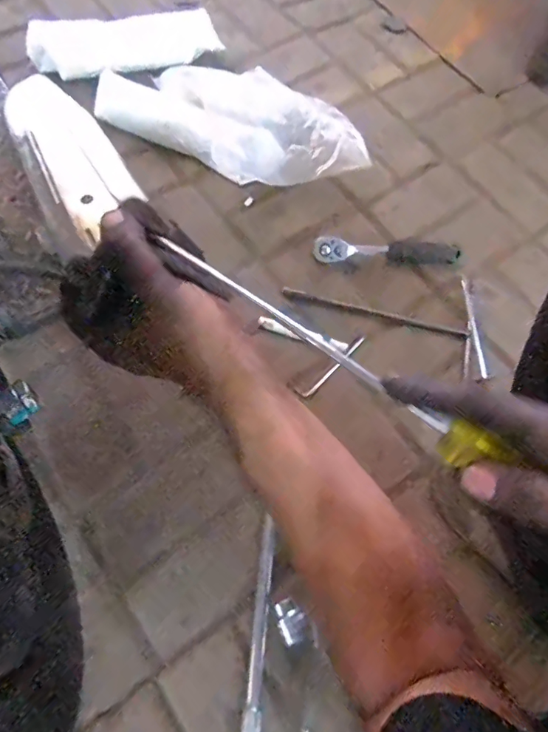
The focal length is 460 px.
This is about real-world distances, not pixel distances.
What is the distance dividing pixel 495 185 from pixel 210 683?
902 millimetres

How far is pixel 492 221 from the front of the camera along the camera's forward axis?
2.693 ft

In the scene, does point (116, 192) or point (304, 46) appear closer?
point (116, 192)

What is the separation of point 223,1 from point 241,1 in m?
0.040

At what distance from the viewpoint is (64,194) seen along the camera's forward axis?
0.701m

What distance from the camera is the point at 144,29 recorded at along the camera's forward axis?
2.973 feet

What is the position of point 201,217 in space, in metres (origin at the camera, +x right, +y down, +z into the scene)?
(-0.125, -0.258, 0.792)

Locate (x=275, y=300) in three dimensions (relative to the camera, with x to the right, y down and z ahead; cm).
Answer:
(0.3, -10.7, 74.8)

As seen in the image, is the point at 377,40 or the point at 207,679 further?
the point at 377,40

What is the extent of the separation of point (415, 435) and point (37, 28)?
100.5 centimetres

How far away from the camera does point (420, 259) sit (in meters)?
0.763

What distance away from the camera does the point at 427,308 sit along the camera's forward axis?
0.738 meters

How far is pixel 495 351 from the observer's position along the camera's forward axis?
71.1cm

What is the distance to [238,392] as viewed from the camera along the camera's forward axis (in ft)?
0.911

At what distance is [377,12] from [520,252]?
2.199 feet

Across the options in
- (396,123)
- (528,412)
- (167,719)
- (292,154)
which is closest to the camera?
(528,412)

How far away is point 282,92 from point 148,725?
37.76 inches

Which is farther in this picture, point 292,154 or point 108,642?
point 292,154

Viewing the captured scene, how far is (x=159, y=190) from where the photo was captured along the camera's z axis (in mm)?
822

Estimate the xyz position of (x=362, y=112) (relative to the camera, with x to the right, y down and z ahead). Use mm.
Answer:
(178, -512, 920)

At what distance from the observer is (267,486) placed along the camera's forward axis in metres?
0.282

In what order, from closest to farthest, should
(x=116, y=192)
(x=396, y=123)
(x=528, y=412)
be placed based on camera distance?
(x=528, y=412) < (x=116, y=192) < (x=396, y=123)

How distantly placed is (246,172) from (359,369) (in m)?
0.630
